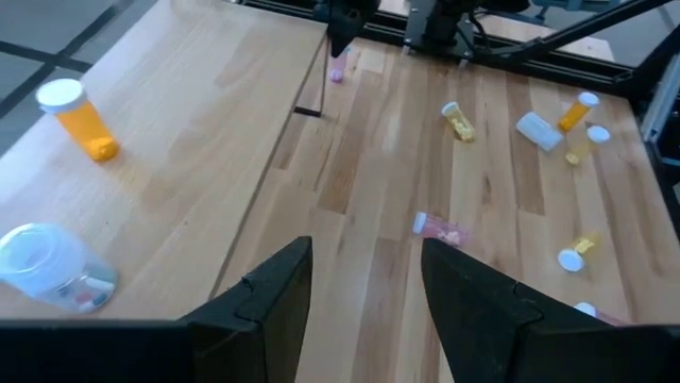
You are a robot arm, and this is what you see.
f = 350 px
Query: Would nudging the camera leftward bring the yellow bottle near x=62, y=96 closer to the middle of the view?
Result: yes
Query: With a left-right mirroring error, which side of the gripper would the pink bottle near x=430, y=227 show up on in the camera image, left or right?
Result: left
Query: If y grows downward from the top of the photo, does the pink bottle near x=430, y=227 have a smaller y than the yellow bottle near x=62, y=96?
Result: no
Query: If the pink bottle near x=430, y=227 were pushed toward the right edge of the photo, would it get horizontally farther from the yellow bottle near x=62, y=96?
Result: yes
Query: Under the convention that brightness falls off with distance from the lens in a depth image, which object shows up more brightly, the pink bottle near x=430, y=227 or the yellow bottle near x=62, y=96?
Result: the yellow bottle
